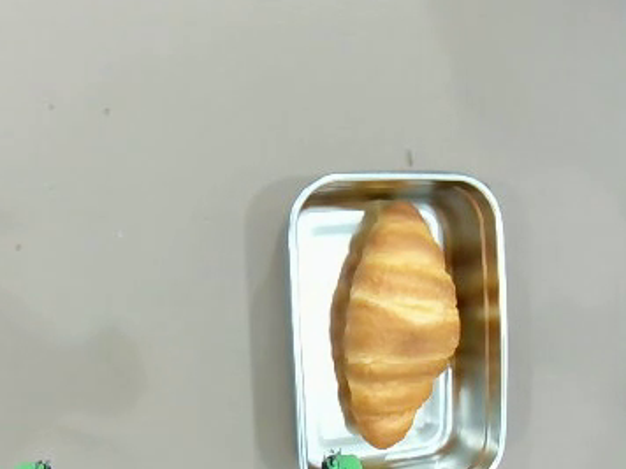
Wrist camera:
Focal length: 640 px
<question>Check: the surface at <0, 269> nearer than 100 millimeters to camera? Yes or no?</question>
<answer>no</answer>
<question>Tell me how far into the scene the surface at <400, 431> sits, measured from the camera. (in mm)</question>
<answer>about 371 millimeters</answer>
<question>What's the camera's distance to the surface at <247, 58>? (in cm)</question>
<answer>about 38.2 centimeters</answer>
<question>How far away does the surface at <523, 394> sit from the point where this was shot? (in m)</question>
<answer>about 0.424 meters</answer>
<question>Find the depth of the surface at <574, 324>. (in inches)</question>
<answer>about 17.2 inches</answer>
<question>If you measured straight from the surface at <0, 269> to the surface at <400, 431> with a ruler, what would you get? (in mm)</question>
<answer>about 257 millimeters</answer>
